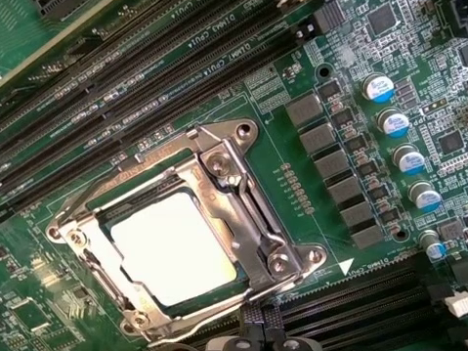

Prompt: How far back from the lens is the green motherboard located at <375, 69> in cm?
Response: Around 13 centimeters.

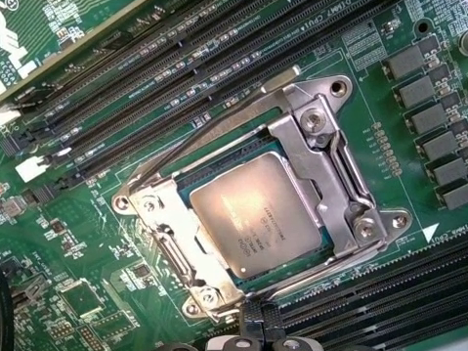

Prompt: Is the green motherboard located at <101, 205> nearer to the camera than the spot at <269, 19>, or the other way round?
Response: The spot at <269, 19> is in front.

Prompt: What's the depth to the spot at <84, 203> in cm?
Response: The camera is 16 centimeters from the spot at <84, 203>.

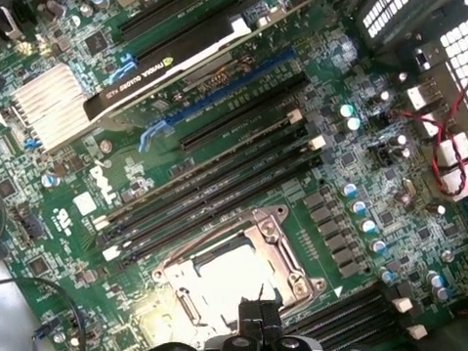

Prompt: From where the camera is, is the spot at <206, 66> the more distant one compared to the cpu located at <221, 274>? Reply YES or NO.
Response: NO

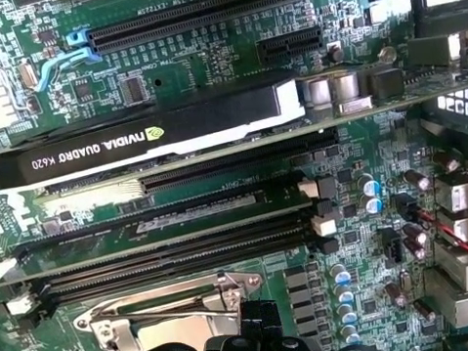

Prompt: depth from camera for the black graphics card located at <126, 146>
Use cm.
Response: Approximately 10 centimeters.

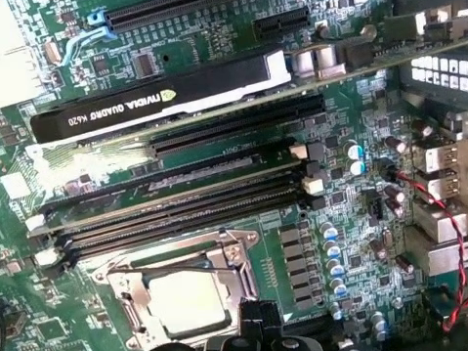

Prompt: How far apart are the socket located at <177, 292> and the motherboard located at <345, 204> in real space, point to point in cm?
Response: Around 11 centimeters.

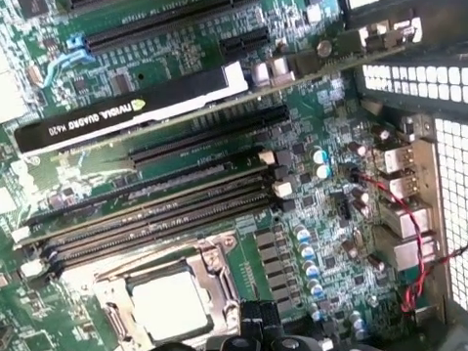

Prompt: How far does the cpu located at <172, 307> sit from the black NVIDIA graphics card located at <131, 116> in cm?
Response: Looks like 14 centimeters.

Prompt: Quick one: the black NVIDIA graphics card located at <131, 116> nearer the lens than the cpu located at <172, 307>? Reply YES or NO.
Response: YES

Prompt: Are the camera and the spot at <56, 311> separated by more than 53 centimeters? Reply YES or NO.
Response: NO

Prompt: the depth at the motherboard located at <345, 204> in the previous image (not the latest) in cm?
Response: 22 centimeters.

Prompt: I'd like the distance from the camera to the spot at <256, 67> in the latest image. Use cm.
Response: Roughly 16 centimeters.

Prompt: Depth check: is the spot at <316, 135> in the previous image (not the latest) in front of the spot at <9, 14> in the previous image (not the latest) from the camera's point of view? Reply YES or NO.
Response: NO

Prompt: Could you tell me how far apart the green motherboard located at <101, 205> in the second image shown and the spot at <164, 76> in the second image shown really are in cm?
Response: Roughly 6 centimeters.

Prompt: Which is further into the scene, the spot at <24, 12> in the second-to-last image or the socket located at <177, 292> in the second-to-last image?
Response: The farther one is the socket located at <177, 292> in the second-to-last image.

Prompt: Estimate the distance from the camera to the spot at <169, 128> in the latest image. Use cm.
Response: Roughly 21 centimeters from the viewpoint.

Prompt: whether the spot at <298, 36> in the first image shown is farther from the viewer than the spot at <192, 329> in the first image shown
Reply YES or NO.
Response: NO

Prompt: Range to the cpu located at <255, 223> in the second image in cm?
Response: Looks like 15 centimeters.

